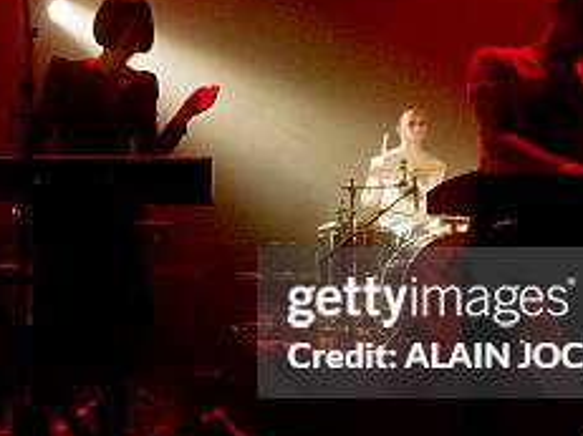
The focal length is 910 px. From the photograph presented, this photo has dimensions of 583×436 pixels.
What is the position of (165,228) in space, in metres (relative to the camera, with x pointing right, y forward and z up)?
(-0.71, 5.11, -0.06)

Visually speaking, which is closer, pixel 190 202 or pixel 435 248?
pixel 190 202

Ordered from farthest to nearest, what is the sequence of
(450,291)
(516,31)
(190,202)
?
1. (516,31)
2. (450,291)
3. (190,202)

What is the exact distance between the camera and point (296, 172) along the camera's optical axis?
1036 cm

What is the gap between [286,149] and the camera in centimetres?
1034

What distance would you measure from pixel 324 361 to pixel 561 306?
3.39 meters

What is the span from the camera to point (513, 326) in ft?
12.0

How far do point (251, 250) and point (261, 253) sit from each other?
0.47 m

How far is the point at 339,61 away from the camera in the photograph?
406 inches

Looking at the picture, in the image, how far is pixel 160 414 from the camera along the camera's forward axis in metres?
5.44

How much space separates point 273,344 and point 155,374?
3.17ft

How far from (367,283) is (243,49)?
3.55m

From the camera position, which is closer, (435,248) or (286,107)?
(435,248)

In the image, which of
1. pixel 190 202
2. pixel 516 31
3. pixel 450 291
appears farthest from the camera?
pixel 516 31

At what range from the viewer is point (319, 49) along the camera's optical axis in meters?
10.2

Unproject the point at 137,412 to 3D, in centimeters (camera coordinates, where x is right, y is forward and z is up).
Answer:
(-101, 596, -127)

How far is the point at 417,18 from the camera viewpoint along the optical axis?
10.3 metres

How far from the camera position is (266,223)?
1023cm

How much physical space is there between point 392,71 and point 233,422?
19.2ft

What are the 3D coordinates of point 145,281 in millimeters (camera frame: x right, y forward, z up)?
(-625, 3870, -271)

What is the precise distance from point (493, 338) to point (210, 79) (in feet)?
22.3

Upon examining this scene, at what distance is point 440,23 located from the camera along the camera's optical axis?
10.3 meters
